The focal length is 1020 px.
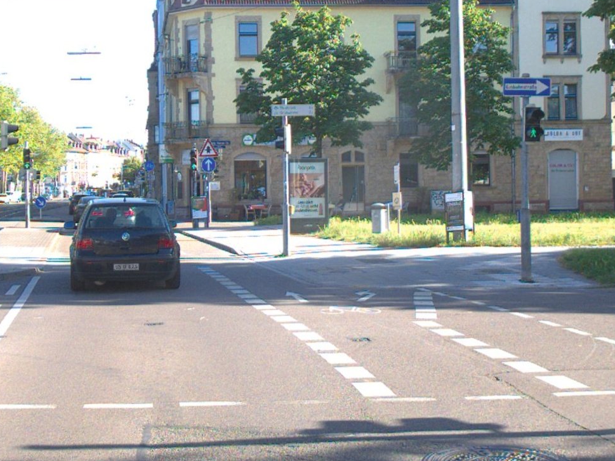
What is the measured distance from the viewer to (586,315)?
40.7 ft

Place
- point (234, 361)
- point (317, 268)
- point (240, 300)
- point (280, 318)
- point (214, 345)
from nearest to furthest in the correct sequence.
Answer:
point (234, 361)
point (214, 345)
point (280, 318)
point (240, 300)
point (317, 268)

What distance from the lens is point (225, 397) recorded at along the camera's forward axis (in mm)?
7642

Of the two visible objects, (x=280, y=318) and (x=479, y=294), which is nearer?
(x=280, y=318)

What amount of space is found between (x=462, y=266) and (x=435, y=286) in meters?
3.32

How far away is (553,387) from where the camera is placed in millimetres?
8081

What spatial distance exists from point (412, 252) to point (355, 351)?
13.8 meters

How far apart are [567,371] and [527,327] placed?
267cm

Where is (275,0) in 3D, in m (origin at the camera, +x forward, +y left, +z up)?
(56.87, 1.81, 12.27)

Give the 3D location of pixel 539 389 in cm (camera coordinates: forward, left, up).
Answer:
(799, -176, -115)

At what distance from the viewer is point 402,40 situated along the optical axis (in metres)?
63.3

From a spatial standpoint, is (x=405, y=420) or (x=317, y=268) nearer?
(x=405, y=420)

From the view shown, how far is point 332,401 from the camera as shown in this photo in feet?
24.8

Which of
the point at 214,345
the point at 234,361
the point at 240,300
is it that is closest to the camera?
the point at 234,361

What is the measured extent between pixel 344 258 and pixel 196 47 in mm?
41891

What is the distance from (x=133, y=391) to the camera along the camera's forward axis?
7839 millimetres

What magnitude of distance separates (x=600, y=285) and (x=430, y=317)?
5.43 meters

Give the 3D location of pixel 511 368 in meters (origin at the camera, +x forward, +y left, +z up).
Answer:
(8.80, -1.70, -1.10)

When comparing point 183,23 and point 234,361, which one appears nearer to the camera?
point 234,361

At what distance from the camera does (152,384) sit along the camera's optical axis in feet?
26.8

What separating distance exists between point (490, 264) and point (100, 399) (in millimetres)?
13556

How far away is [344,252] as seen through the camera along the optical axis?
2458 cm

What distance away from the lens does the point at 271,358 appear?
930cm
